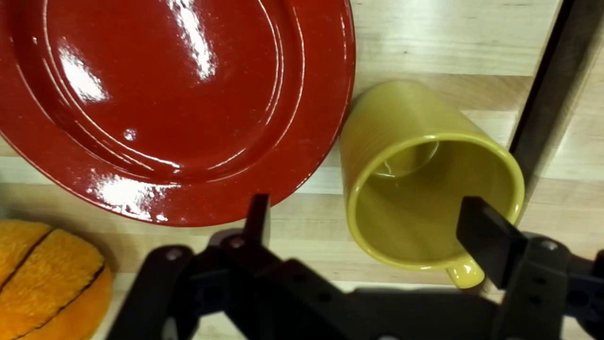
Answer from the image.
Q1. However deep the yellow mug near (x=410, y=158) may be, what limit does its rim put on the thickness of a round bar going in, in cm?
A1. 7.9 cm

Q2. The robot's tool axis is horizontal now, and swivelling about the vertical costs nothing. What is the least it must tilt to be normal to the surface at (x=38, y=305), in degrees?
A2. 32 deg

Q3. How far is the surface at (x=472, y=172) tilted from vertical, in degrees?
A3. 6 deg

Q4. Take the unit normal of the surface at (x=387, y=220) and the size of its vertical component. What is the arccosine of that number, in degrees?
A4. 89 deg

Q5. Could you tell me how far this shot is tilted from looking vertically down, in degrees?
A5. 31 deg

